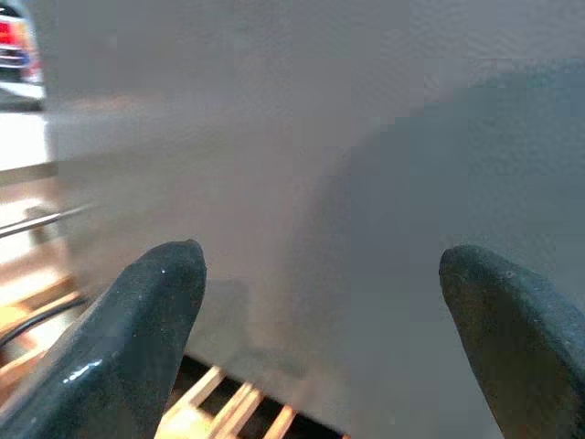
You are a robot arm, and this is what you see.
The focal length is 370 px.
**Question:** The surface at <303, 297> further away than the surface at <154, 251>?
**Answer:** yes

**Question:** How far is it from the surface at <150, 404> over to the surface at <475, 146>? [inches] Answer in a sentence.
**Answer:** The distance is about 6.1 inches.

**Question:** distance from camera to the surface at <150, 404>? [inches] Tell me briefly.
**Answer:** Roughly 2.7 inches.

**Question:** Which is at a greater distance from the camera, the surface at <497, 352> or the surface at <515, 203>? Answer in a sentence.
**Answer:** The surface at <515, 203> is the more distant one.

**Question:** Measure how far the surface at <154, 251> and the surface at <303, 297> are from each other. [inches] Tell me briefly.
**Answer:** roughly 6.1 inches

